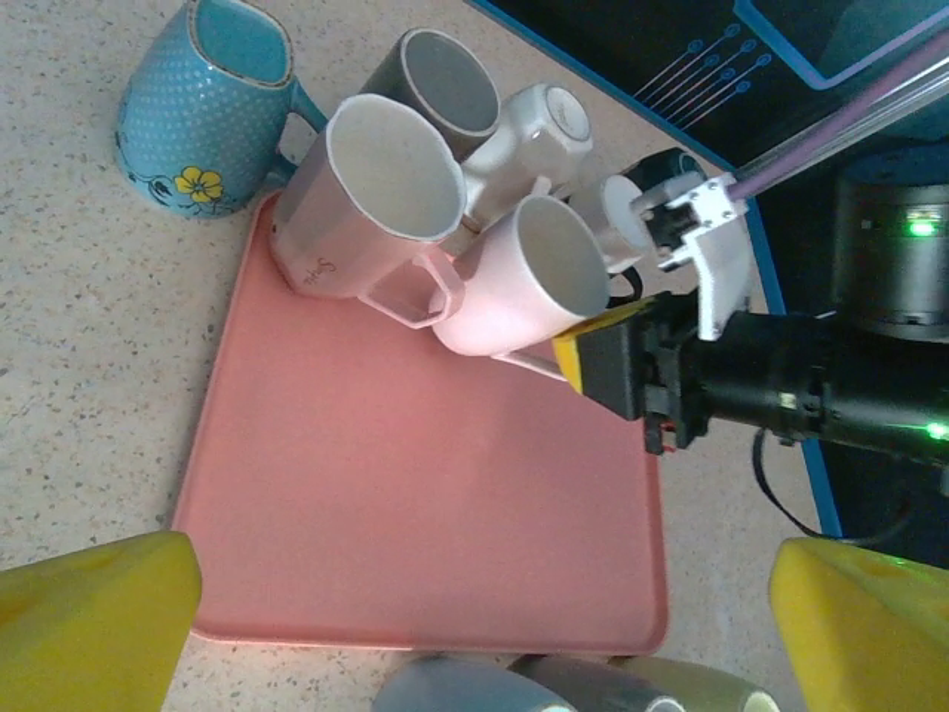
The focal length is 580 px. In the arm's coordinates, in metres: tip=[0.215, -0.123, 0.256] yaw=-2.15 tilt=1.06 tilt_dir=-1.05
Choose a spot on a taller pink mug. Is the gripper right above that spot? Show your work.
Taller pink mug: at (369, 192)
Spot straight below the gripper: (159, 593)
Offset right in the image ≈ 0.041 m
Offset up in the image ≈ 0.194 m
Image right, in the arm's axes = (cos(yaw), sin(yaw)) = (cos(-2.15), sin(-2.15)) = (-0.547, -0.837)
Image up, in the arm's axes = (-sin(yaw), cos(yaw)) = (0.837, -0.547)
Move = offset right × image right + offset up × image up = 0.041 × (-0.547, -0.837) + 0.194 × (0.837, -0.547) = (0.140, -0.140) m
New position = tip + move = (0.215, -0.123) + (0.140, -0.140) = (0.355, -0.263) m
Length of the move = √(0.140² + (-0.140)²) = 0.198 m
Lined up (within 0.02 m)? 0.198 ≥ 0.02, so no
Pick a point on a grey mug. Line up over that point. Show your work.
Grey mug: at (445, 82)
Spot straight below the gripper: (159, 593)
Offset right in the image ≈ 0.073 m
Offset up in the image ≈ 0.282 m
Image right, in the arm's axes = (cos(yaw), sin(yaw)) = (cos(-2.15), sin(-2.15)) = (-0.547, -0.837)
Image up, in the arm's axes = (-sin(yaw), cos(yaw)) = (0.837, -0.547)
Move = offset right × image right + offset up × image up = 0.073 × (-0.547, -0.837) + 0.282 × (0.837, -0.547) = (0.196, -0.215) m
New position = tip + move = (0.215, -0.123) + (0.196, -0.215) = (0.411, -0.338) m
Length of the move = √(0.196² + (-0.215)²) = 0.291 m
Lined up already (within 0.02 m)? 0.291 ≥ 0.02, so no
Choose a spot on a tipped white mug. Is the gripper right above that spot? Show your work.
Tipped white mug: at (533, 126)
Spot straight below the gripper: (159, 593)
Offset right in the image ≈ 0.153 m
Offset up in the image ≈ 0.303 m
Image right, in the arm's axes = (cos(yaw), sin(yaw)) = (cos(-2.15), sin(-2.15)) = (-0.547, -0.837)
Image up, in the arm's axes = (-sin(yaw), cos(yaw)) = (0.837, -0.547)
Move = offset right × image right + offset up × image up = 0.153 × (-0.547, -0.837) + 0.303 × (0.837, -0.547) = (0.170, -0.294) m
New position = tip + move = (0.215, -0.123) + (0.170, -0.294) = (0.385, -0.417) m
Length of the move = √(0.170² + (-0.294)²) = 0.340 m
Lined up (within 0.02 m)? 0.340 ≥ 0.02, so no
